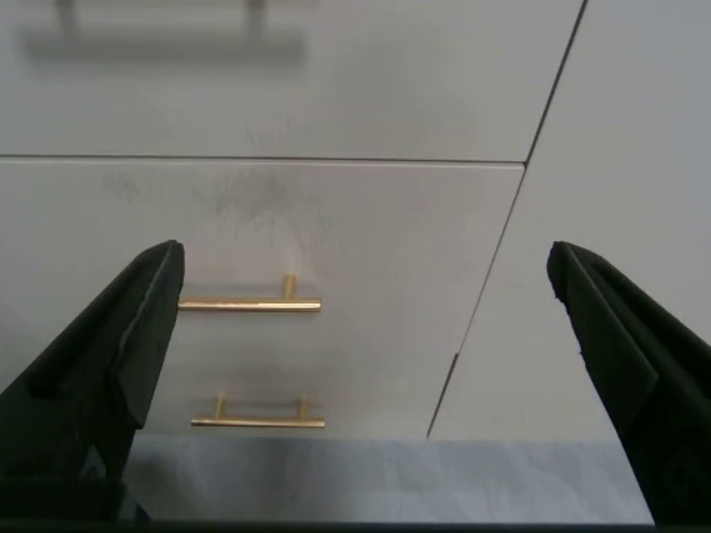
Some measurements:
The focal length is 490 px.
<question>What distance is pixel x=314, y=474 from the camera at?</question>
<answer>72.6 cm from the camera.</answer>
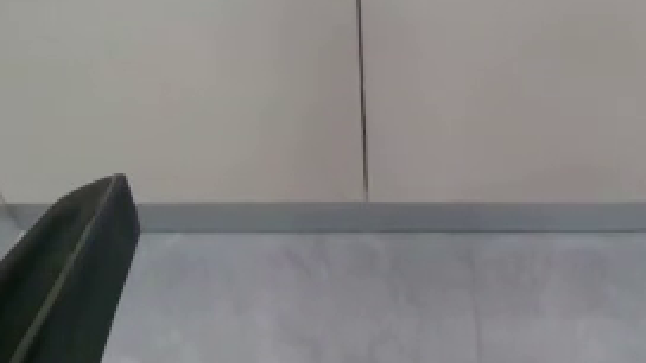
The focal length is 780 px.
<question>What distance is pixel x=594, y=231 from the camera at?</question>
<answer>101.8 cm from the camera.</answer>
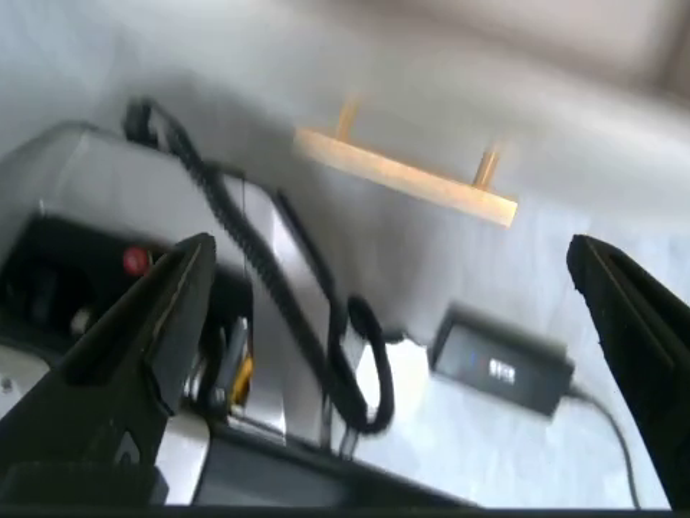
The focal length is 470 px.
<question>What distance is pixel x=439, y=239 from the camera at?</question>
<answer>78.4 cm from the camera.</answer>
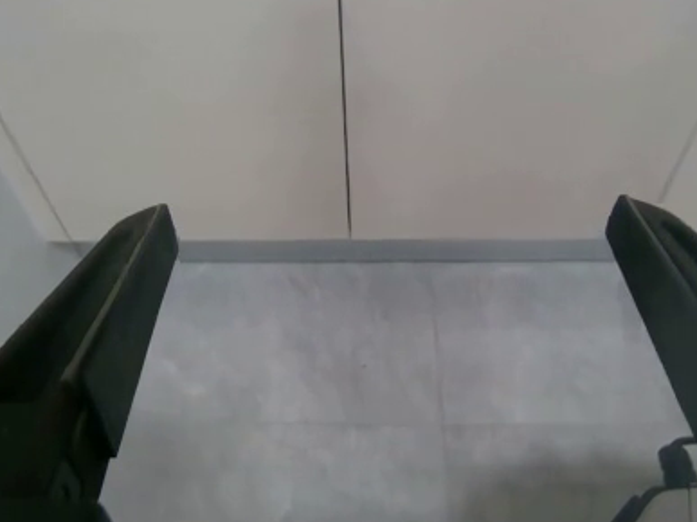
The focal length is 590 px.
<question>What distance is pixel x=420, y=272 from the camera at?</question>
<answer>102.1 cm from the camera.</answer>
